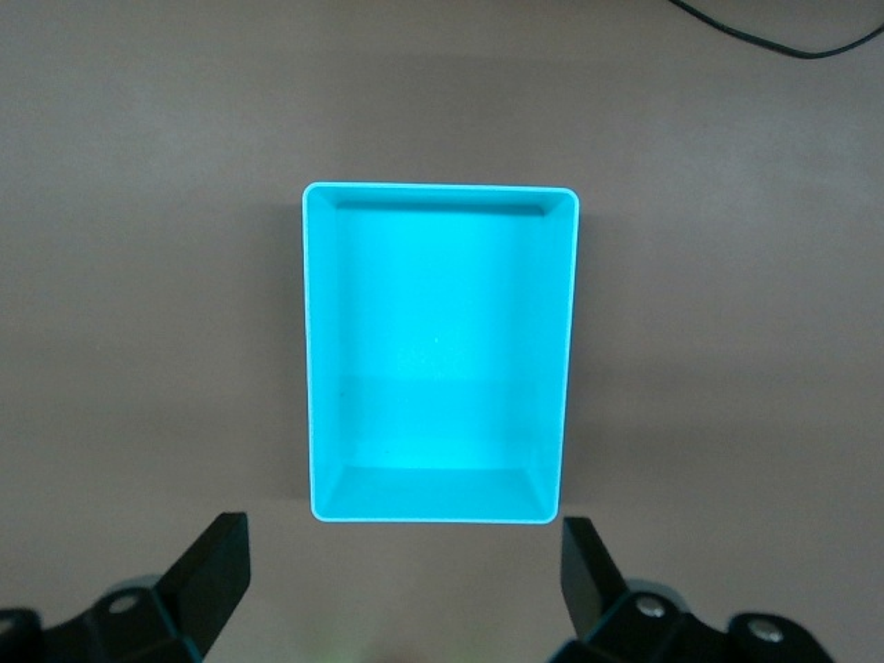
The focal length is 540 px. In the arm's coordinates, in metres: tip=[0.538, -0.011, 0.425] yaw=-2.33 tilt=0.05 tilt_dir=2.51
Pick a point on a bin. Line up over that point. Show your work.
Bin: pixel (439, 191)
Going straight down, the gripper lands at: (428, 325)
Gap right in the picture ≈ 0.014 m
Gap up in the picture ≈ 0.133 m
Picture right, in the arm's axes = (cos(yaw), sin(yaw)) = (cos(-2.33), sin(-2.33)) = (-0.688, -0.725)
Picture up, in the arm's axes = (-sin(yaw), cos(yaw)) = (0.725, -0.688)
Move = gap right × picture right + gap up × picture up = 0.014 × (-0.688, -0.725) + 0.133 × (0.725, -0.688) = (0.087, -0.102) m
Goal = tip + move = (0.538, -0.011) + (0.087, -0.102) = (0.625, -0.113) m
Distance to move = √(0.087² + (-0.102)²) = 0.134 m
Lined up before moving (within 0.02 m)? 0.134 ≥ 0.02, so no
